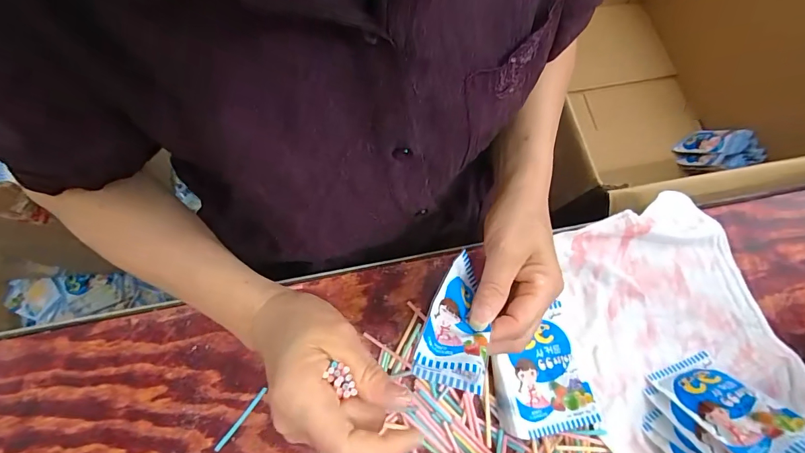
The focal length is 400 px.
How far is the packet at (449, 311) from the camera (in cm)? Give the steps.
Edge pixels: (466, 251), (431, 383)
True span ≈ 9.3 cm
Span in the image = √((466 - 431)² + (383 - 251)²) = 137 px
Distance from the camera = focal length · true span / span in the image = 400 · 9.3 / 137 = 27.2 cm
